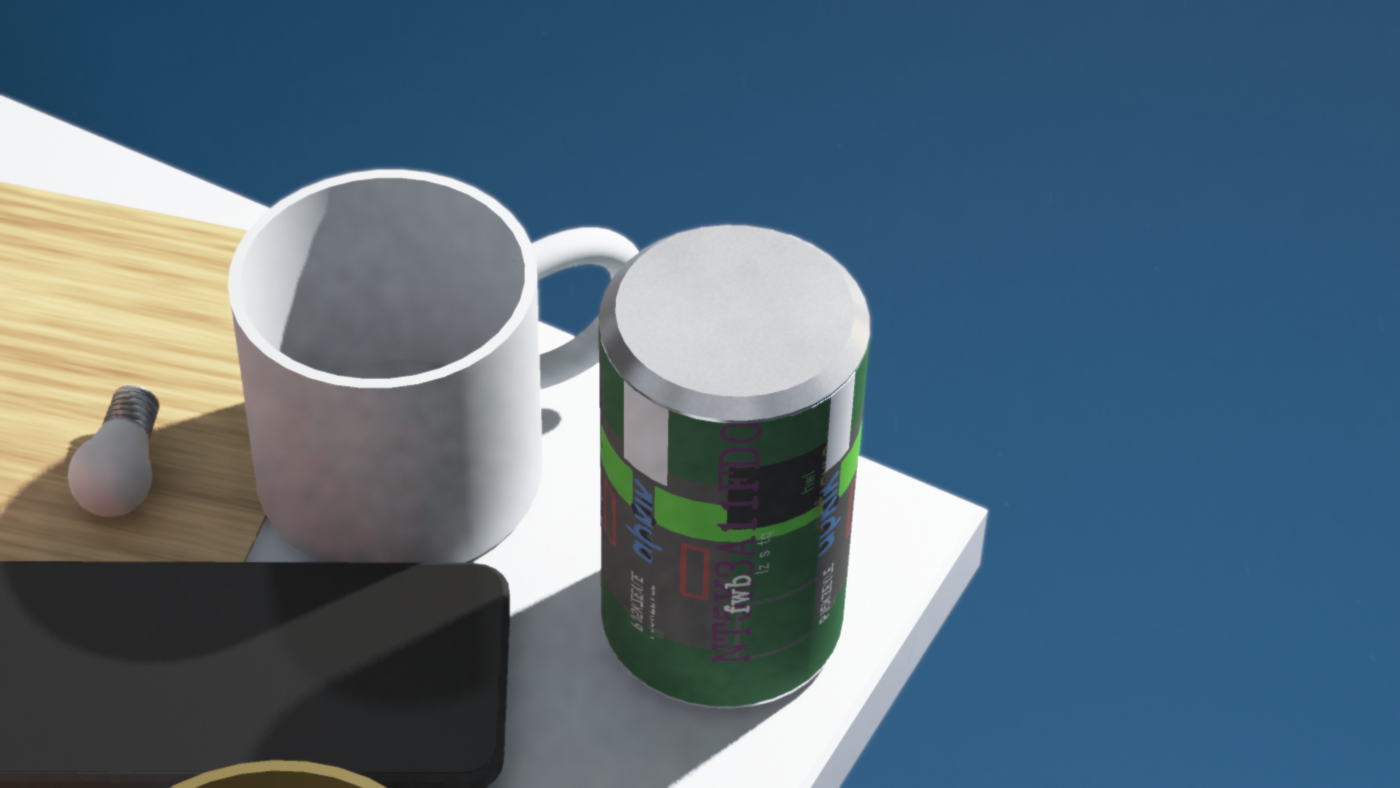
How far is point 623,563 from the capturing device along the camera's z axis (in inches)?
29.27

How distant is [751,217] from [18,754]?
142.9 centimetres

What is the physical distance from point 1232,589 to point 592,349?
116.1 cm

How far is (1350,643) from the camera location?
6.176 ft

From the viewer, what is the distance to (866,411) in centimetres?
201.2

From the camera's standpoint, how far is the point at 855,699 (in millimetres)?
775

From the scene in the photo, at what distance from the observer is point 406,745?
0.750 meters

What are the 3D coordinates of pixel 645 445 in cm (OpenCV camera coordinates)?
(-1.3, 1.2, 70.1)

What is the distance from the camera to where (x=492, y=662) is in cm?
76.8

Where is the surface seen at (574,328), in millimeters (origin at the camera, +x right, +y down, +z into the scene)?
(-89, -47, 2060)

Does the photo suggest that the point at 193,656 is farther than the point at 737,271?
Yes

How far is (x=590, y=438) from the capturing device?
83.6 centimetres

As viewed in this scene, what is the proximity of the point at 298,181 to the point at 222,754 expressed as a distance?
4.734 ft

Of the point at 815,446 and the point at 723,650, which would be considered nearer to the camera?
the point at 815,446

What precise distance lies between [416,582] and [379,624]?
17mm

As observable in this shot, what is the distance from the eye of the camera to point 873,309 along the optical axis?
2.079 metres

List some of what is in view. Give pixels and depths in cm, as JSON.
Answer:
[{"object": "can", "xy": [728, 461], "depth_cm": 69.4}, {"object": "bulb", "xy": [117, 456], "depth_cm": 79.6}]

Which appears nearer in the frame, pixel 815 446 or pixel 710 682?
pixel 815 446
